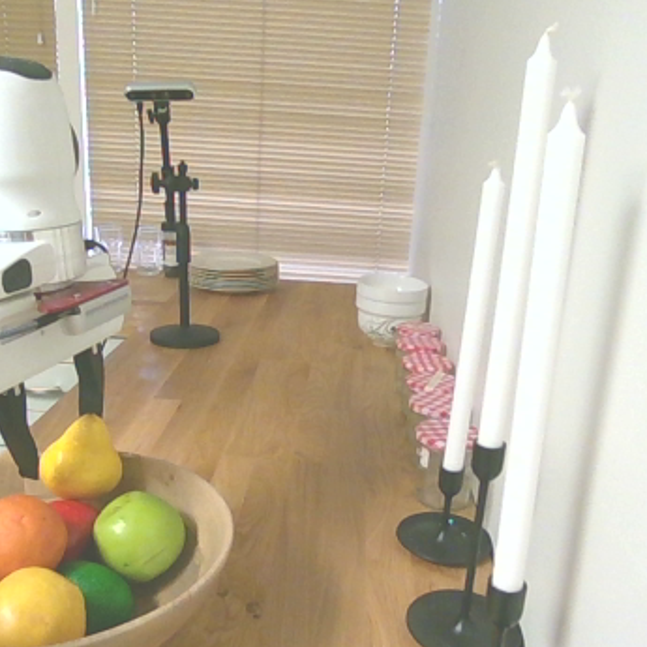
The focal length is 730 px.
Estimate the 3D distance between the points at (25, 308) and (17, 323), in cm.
1.4
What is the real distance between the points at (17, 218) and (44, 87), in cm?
10.4
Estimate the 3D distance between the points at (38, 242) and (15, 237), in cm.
1.7
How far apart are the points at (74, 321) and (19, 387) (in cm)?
8.0
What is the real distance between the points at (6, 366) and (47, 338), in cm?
5.2
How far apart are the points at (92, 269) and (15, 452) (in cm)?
18.1
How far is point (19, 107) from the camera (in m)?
0.560
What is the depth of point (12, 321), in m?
0.603
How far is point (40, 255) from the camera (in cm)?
59.2
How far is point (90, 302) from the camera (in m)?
0.689
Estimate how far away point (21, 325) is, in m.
0.613
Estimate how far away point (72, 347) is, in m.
0.671
